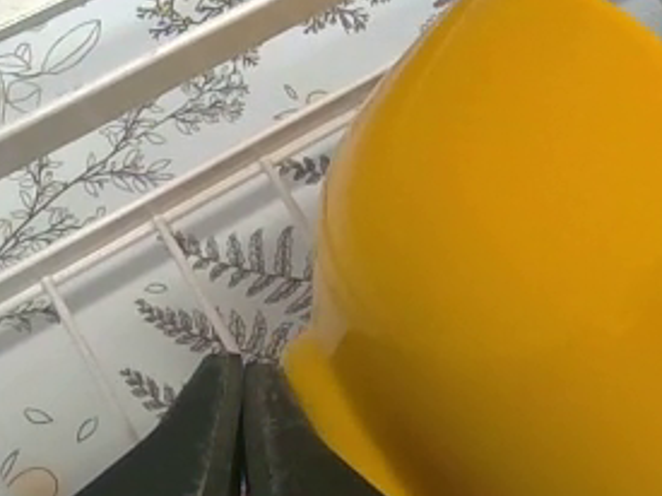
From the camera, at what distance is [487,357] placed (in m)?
0.108

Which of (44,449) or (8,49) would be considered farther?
(8,49)

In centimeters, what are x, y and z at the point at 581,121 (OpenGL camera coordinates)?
(2.7, 1.4, -10.7)

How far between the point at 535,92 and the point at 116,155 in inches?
6.07

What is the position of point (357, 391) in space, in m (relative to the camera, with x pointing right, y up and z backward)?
(0.003, -0.019, -0.127)

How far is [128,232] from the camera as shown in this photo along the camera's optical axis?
0.237m

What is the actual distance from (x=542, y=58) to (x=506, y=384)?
0.038 m

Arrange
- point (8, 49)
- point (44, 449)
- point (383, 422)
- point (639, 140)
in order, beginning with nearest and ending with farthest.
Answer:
point (639, 140) < point (383, 422) < point (44, 449) < point (8, 49)

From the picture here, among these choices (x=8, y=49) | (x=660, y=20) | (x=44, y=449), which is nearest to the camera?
(x=44, y=449)

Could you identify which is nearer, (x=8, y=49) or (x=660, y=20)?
(x=8, y=49)

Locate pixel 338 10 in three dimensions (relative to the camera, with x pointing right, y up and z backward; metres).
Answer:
(0.002, 0.066, -0.266)

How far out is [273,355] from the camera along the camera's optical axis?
0.776 feet

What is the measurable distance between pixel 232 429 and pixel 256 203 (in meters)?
0.140

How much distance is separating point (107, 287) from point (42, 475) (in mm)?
48

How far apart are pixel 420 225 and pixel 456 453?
0.091 ft

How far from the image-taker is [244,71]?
0.840ft

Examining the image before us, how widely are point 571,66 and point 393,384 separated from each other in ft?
0.143

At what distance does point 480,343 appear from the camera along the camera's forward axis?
4.28 inches

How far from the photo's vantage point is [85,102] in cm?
13.4

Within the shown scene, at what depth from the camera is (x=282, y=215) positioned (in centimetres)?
24.7

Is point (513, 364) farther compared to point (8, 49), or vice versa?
point (8, 49)

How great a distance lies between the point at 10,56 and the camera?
0.804 feet

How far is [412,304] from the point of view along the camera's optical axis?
0.114m
